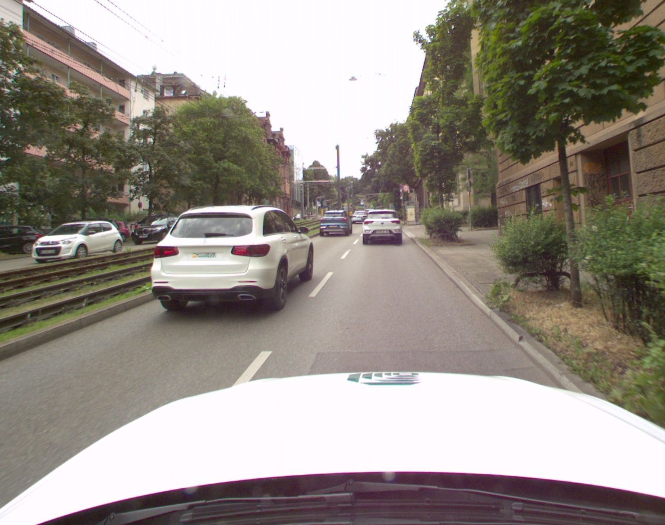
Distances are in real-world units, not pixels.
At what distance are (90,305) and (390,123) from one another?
1545 inches

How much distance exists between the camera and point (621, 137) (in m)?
8.87

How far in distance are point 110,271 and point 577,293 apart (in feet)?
38.9

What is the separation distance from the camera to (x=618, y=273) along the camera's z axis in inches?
136

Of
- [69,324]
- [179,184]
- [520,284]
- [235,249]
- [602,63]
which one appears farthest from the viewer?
[179,184]

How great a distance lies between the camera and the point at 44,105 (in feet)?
66.9

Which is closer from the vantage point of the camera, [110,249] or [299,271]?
[299,271]

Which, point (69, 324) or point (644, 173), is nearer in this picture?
point (69, 324)

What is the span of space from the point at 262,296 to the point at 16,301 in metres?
5.14

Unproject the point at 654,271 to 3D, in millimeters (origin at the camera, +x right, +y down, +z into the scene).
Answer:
(2115, 64, 2677)

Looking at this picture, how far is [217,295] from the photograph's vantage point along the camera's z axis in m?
5.73

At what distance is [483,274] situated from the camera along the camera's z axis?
28.0ft

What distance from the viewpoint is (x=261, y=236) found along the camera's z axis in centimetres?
640

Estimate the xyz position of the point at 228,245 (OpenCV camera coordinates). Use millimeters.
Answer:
(-1289, -232, 5752)

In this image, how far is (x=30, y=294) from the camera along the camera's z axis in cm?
886

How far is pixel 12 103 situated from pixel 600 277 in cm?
2374

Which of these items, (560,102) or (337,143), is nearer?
(560,102)

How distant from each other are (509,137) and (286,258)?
3960mm

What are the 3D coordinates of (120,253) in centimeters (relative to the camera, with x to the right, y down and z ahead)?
(-831, -48, 1847)

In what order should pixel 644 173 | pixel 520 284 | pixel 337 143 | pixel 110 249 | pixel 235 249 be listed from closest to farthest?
pixel 235 249
pixel 520 284
pixel 644 173
pixel 110 249
pixel 337 143

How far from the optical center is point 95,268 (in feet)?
42.4

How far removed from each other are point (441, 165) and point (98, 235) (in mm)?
13936

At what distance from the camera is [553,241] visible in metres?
5.27
